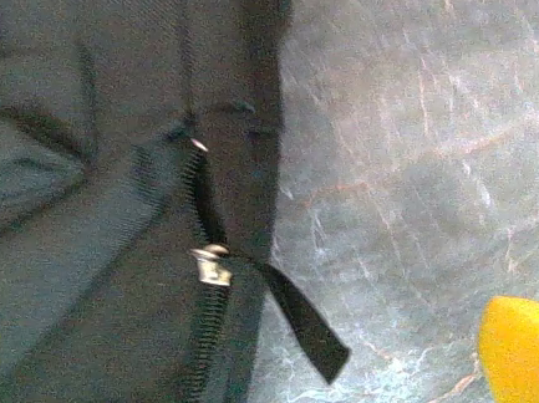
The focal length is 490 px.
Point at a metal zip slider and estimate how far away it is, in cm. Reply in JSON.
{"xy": [212, 264], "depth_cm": 14.7}
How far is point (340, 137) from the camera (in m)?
0.239
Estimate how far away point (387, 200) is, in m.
0.228
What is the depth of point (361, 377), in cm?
22.3
